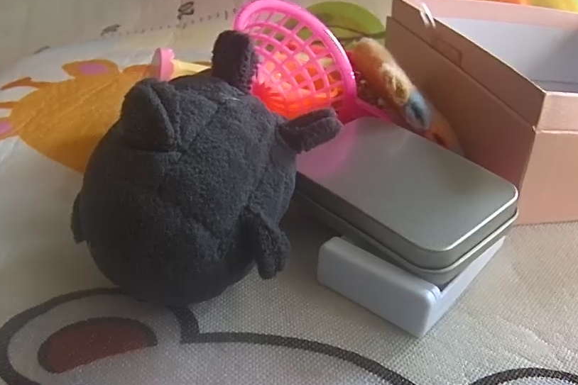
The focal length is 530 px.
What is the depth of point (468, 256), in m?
0.18
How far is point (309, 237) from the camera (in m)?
0.23
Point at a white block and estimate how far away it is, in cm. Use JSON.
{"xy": [395, 288], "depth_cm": 17.8}
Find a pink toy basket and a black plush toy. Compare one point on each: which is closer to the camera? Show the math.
Pink toy basket: pixel (303, 61), depth ~ 23.9 cm
Black plush toy: pixel (189, 196), depth ~ 15.6 cm
Comparison: 15.6 < 23.9
Closer to the camera: black plush toy
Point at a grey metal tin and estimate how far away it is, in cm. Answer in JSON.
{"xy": [410, 196], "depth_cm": 19.2}
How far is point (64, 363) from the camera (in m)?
0.17
